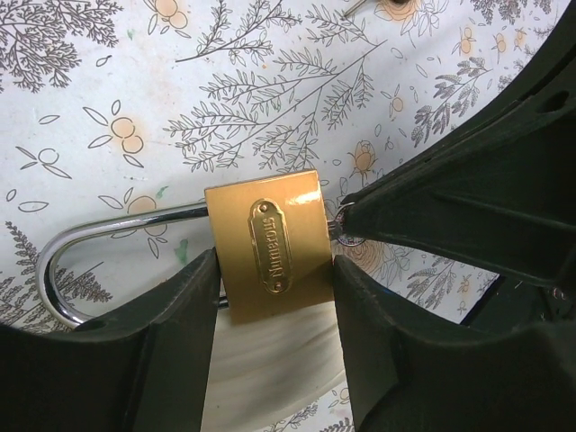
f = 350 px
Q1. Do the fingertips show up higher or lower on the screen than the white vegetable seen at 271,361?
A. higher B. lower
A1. A

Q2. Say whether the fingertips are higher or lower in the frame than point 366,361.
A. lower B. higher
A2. B

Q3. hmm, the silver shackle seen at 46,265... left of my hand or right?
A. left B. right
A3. A

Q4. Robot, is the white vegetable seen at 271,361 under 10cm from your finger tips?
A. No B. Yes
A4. B

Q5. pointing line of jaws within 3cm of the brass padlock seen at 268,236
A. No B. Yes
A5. B

